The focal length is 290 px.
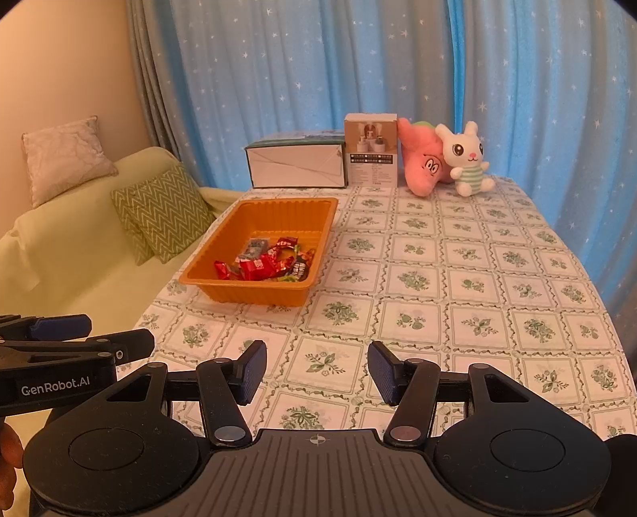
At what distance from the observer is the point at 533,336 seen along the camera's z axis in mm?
335

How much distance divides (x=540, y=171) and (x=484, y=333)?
76.3 cm

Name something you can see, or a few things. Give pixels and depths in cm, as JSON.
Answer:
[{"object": "orange tray", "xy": [326, 227], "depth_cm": 50.1}, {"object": "floral tablecloth", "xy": [458, 279], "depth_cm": 45.1}]

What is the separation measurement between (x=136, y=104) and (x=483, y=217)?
1.807 m

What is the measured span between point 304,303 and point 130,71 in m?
1.760

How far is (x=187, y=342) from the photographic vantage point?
0.402 meters

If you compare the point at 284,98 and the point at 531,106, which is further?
the point at 284,98

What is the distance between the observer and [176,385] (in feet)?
0.256

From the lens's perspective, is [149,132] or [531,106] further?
[149,132]

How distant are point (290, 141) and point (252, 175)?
146 millimetres

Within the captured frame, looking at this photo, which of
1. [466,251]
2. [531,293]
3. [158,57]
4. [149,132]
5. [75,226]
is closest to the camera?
[531,293]

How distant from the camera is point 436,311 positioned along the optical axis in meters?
0.405

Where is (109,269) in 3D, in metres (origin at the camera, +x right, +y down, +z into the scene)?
(-0.995, 0.040, 1.172)

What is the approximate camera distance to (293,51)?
2.963 feet

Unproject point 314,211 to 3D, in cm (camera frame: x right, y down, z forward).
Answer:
(-0.9, -9.6, 59.9)

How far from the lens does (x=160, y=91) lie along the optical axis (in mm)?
1257

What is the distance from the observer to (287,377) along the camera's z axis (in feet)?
1.132

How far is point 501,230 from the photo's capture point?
55.0 cm
